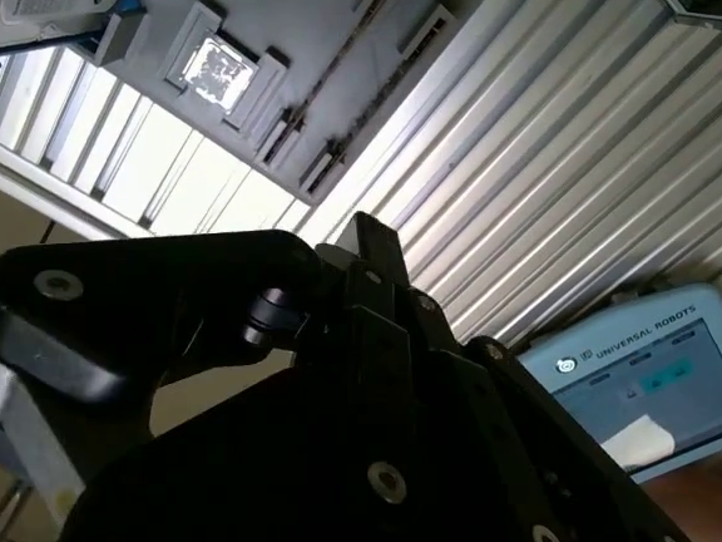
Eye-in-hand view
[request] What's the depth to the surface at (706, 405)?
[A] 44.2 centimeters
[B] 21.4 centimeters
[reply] A
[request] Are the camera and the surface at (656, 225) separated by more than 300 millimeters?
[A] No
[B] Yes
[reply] B
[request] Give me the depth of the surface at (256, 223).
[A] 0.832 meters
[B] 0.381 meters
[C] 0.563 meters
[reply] B
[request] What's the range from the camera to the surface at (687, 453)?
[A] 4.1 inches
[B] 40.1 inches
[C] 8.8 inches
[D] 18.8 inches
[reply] D
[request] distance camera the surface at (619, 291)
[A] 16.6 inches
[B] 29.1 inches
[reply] A
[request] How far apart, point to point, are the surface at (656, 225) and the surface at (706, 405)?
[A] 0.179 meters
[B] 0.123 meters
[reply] A
